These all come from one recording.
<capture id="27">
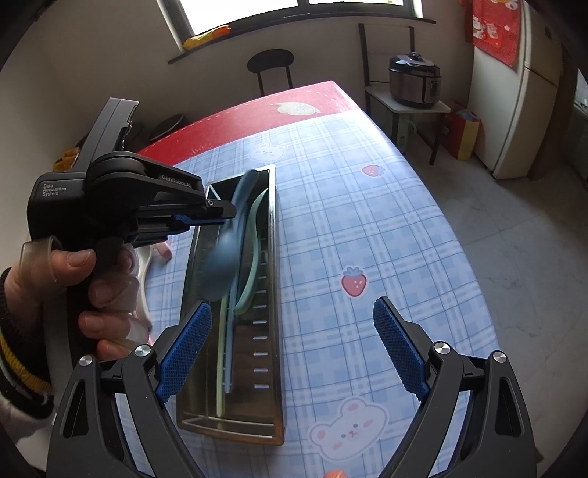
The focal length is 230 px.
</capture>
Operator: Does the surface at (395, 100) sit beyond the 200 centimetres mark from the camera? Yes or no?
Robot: no
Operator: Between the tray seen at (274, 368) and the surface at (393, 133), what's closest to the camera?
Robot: tray seen at (274, 368)
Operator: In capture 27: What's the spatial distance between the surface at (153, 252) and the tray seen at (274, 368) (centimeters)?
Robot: 25.7
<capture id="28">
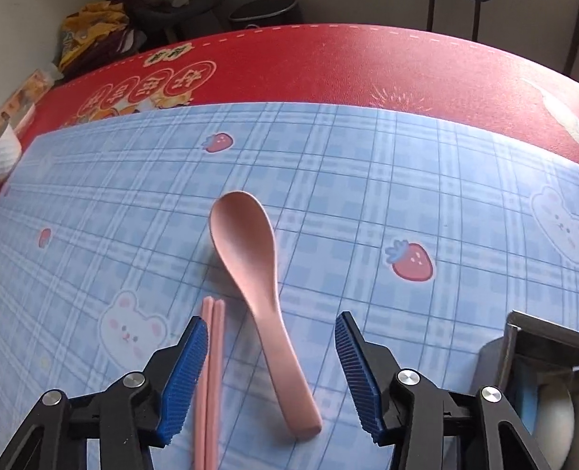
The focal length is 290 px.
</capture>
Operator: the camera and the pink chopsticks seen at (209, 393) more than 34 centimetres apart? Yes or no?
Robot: no
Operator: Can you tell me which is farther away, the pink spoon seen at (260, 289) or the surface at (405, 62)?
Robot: surface at (405, 62)
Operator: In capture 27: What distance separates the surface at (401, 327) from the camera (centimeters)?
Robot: 8.4
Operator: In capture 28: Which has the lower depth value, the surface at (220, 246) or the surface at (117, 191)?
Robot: surface at (220, 246)
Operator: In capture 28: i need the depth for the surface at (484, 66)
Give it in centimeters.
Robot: 24.4
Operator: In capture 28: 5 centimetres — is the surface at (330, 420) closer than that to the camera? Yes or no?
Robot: no
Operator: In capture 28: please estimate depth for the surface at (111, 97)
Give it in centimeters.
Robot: 36.6
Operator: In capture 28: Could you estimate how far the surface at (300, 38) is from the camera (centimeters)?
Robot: 32.1
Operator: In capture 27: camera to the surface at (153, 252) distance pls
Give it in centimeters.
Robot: 29.9
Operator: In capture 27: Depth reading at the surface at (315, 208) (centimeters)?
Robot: 26.8
